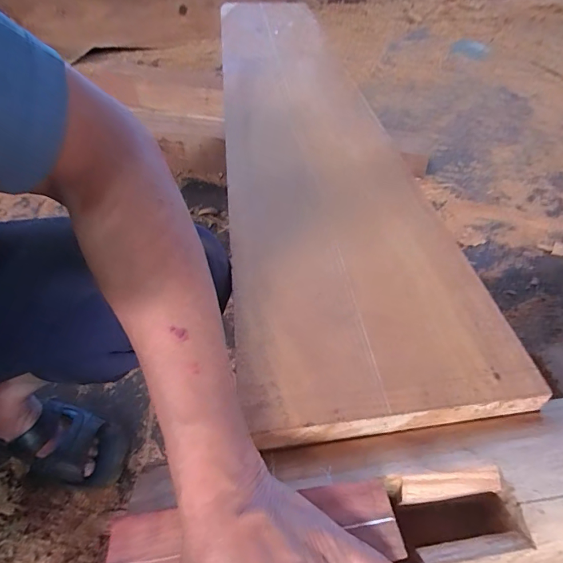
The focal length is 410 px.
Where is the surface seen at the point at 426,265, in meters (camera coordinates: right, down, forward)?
(0.156, -0.017, 0.441)

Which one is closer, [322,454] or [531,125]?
[322,454]

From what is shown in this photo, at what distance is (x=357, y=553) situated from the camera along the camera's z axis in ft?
0.790

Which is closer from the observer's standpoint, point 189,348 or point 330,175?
point 189,348

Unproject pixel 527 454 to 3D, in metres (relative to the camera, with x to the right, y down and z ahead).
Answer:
(0.182, 0.128, 0.298)

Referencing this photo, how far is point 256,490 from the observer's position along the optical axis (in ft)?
0.808

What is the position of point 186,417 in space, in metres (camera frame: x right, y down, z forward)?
(-0.056, 0.080, 0.241)

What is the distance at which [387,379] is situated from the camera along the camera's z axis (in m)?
0.344

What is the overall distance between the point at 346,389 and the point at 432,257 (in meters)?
0.197

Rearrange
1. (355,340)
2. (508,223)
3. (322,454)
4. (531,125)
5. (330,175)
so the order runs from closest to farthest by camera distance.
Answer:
1. (322,454)
2. (355,340)
3. (330,175)
4. (508,223)
5. (531,125)

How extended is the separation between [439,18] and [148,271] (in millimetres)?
2707

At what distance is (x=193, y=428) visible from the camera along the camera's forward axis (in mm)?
241

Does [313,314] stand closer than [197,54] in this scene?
Yes

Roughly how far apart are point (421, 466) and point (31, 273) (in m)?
0.385

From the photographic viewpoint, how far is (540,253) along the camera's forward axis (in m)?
0.971

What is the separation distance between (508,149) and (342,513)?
1.394 metres

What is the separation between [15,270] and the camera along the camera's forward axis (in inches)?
16.03

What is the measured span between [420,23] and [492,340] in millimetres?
2272

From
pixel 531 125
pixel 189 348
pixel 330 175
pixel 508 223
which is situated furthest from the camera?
pixel 531 125

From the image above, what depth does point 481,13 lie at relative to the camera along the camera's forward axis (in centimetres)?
232.9

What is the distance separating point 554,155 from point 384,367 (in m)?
1.313

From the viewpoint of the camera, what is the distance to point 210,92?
46.88 inches

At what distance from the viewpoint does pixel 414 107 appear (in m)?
1.545
